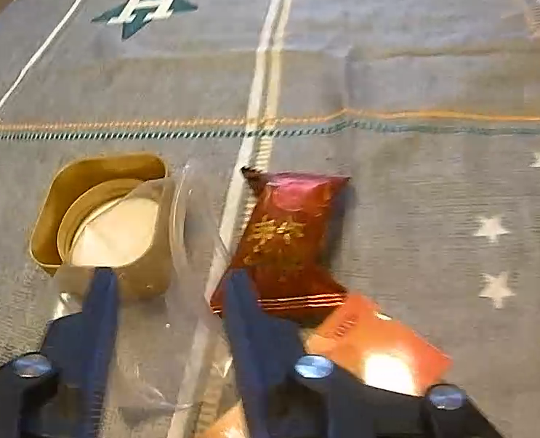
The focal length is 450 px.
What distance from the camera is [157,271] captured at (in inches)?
7.44

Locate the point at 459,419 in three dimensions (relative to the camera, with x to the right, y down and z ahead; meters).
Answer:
(0.037, 0.037, 0.072)

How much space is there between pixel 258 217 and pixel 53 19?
13.44 inches

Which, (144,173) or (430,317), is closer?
(430,317)

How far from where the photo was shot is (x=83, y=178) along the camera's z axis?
0.680 feet

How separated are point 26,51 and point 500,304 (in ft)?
1.335

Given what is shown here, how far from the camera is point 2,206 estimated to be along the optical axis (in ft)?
0.774

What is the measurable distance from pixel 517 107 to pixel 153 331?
0.752 ft

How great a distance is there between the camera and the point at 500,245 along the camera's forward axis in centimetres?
18.6

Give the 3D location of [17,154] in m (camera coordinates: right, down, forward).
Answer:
(-0.167, -0.041, 0.261)

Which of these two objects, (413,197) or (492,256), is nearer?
(492,256)

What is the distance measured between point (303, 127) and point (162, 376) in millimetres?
147

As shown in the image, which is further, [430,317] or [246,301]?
[430,317]

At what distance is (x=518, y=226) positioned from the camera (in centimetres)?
18.9

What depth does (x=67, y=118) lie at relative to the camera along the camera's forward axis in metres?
0.276

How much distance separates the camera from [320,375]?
0.083m

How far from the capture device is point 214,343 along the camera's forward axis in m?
0.180
